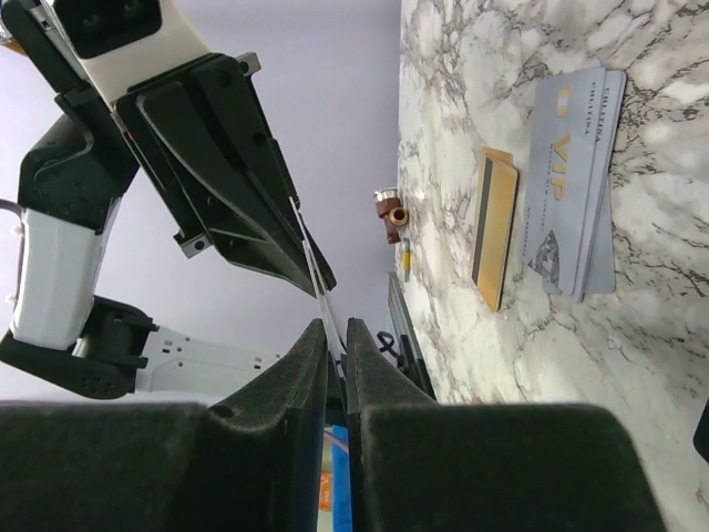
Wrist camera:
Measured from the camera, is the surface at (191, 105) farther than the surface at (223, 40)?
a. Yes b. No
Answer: b
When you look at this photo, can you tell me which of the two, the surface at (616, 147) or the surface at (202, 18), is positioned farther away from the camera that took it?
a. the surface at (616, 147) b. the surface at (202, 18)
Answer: b
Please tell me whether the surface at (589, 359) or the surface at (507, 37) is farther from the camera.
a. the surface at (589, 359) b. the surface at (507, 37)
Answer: b
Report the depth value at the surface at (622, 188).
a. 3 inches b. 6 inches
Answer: b
